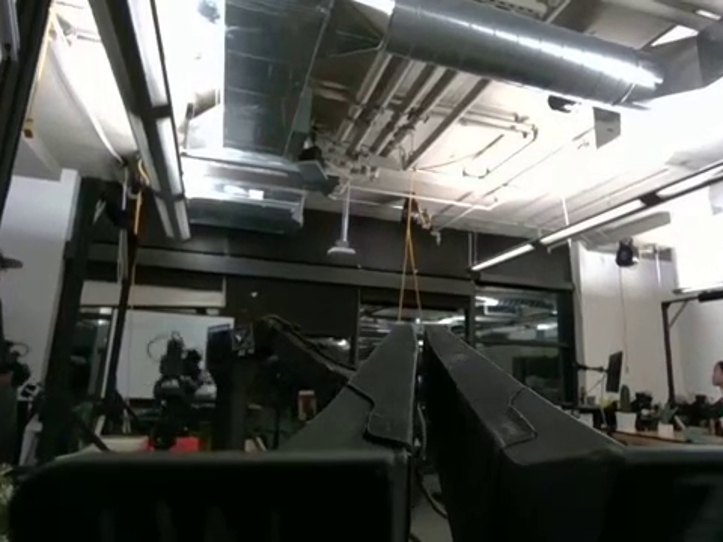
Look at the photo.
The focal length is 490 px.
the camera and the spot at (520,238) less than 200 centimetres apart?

No

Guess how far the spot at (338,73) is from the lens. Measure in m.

3.189 metres

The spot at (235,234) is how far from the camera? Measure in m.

5.002 metres

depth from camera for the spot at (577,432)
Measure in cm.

6.0 centimetres

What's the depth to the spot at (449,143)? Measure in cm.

382.3 centimetres

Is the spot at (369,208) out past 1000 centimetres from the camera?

No

